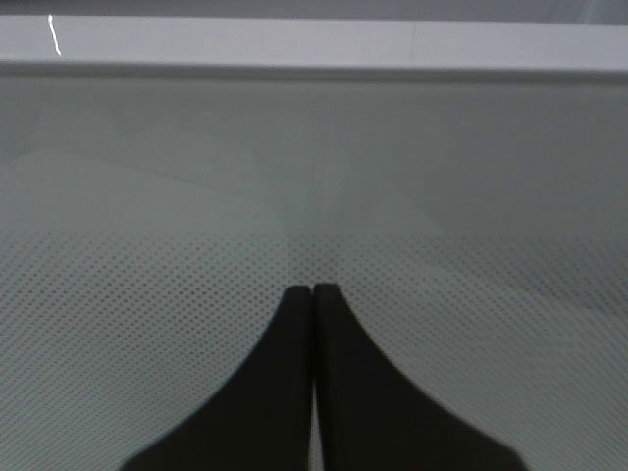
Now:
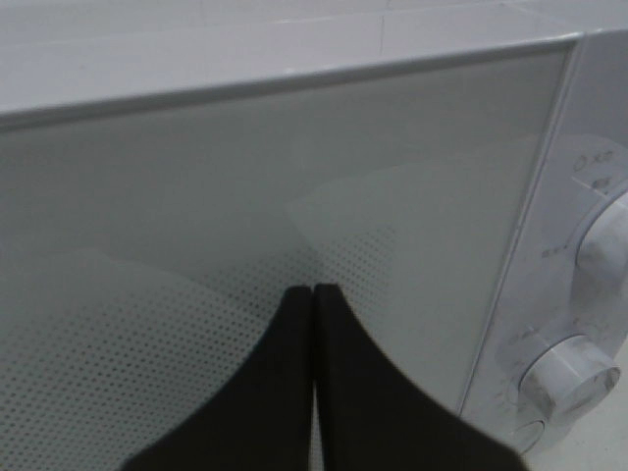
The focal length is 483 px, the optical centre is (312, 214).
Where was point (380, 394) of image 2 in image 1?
on the gripper
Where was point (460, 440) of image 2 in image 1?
on the gripper
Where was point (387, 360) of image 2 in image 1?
on the gripper
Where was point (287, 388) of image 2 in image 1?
on the gripper
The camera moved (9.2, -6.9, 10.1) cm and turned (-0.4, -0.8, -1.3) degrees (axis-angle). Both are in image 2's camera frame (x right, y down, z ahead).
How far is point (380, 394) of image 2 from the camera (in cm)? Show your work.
Same point in image 1: it moves with the camera, so can't triangulate
Depth ≈ 7.3 cm
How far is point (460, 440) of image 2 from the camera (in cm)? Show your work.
Same point in image 1: it moves with the camera, so can't triangulate
Depth ≈ 6.0 cm
